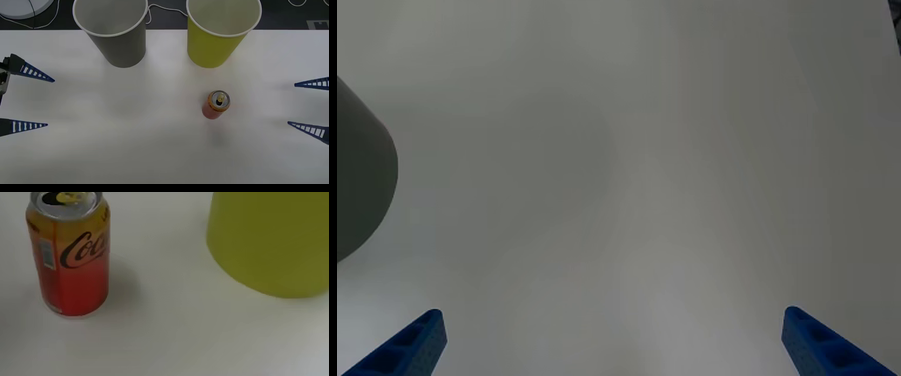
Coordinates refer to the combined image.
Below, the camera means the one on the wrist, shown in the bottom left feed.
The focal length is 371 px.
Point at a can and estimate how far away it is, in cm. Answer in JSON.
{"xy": [69, 246], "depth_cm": 27.6}
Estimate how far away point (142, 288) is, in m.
0.381
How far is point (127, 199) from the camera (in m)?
0.475
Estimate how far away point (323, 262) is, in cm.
33.4
